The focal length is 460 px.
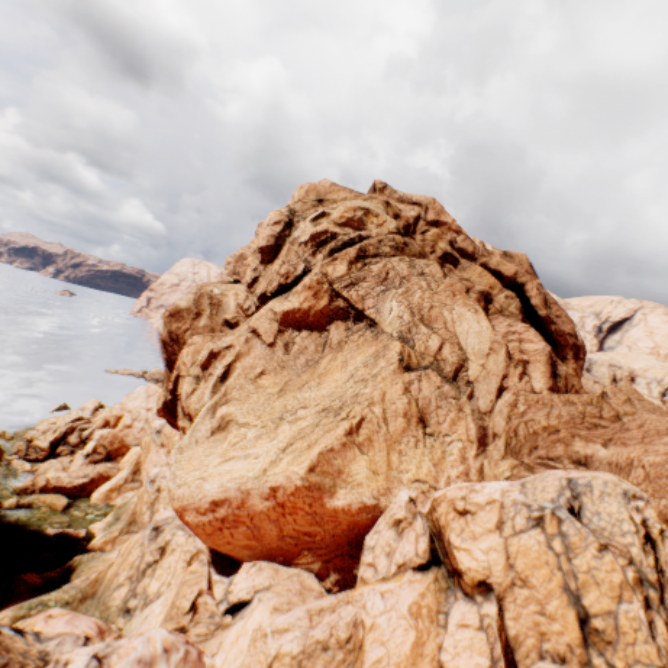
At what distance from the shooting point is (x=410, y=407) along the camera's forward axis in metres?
27.1

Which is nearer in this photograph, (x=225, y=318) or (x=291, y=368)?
(x=291, y=368)

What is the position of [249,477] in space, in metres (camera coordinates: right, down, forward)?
(-4.15, 7.23, 25.14)

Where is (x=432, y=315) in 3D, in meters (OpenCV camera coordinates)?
(6.75, -1.35, 30.75)

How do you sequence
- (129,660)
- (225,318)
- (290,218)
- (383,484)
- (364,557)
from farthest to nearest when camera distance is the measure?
(225,318) → (290,218) → (383,484) → (364,557) → (129,660)

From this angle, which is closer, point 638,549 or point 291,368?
point 638,549

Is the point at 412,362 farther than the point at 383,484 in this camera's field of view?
Yes

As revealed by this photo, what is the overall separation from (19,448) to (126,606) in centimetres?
3961

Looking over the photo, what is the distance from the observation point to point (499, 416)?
29.7m

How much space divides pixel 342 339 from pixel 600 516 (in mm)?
16992

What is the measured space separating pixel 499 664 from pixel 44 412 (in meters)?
75.5

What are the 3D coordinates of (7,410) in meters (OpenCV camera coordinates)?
(-46.11, 10.48, 72.20)

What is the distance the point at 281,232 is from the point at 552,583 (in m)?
26.2

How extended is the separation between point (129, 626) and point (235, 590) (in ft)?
19.5

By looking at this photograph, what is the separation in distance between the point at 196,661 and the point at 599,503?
54.8 ft

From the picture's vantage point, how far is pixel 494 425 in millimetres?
29329

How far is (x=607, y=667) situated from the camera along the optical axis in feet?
56.5

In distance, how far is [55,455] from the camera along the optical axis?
196ft

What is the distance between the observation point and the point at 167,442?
47228mm

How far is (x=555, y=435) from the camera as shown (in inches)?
1048

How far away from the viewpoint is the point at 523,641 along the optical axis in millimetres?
18283

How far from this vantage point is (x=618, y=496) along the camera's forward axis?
66.3 feet

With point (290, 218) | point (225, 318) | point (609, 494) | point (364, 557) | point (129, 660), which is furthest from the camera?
point (225, 318)
